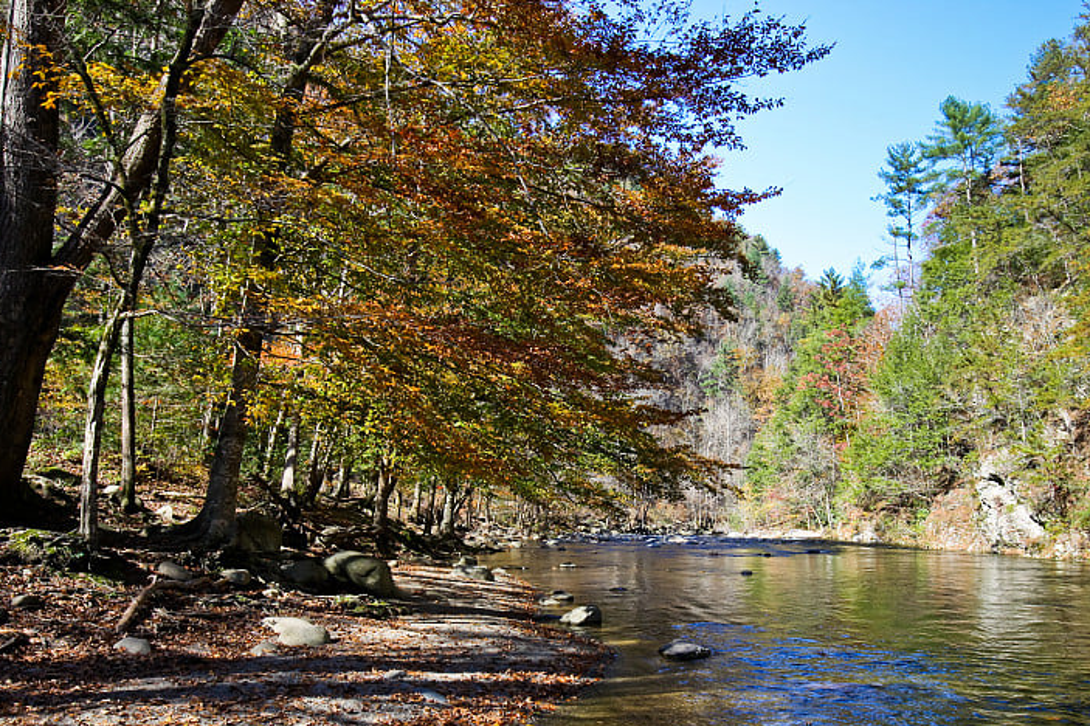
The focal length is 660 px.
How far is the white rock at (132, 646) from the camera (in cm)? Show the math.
Opposite edges: (114, 644), (151, 649)
True size: about 38.4 cm
Apparent size = sqrt((151 - 114)^2 + (649 - 644)^2) = 37 px
Distance = focal length * true size / apparent size = 660 * 38.4 / 37 = 685.0 cm
